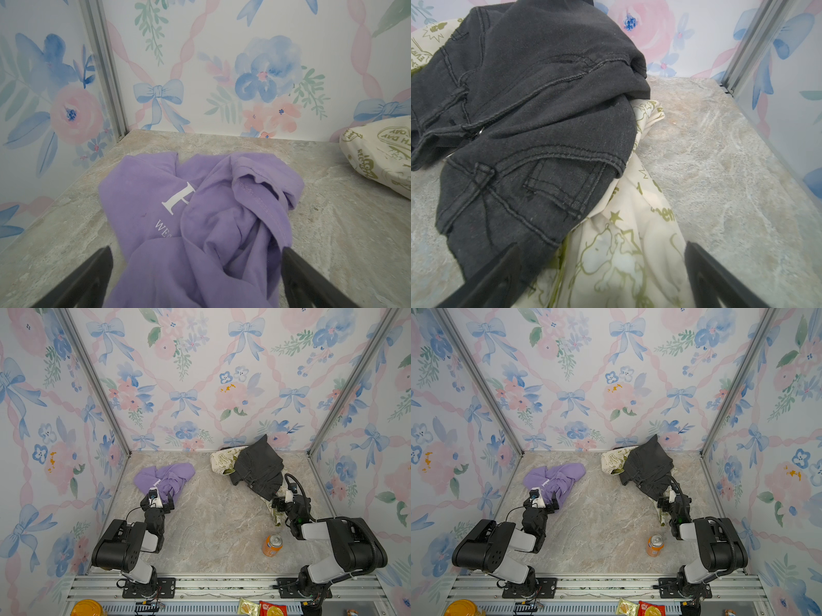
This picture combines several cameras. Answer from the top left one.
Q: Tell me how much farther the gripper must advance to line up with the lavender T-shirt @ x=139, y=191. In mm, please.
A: 145 mm.
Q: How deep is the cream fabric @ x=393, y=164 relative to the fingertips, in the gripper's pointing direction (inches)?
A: 6.9 in.
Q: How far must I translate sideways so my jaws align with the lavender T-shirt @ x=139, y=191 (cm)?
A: Left 7.9 cm.
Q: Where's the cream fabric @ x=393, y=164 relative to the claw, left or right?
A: Right.
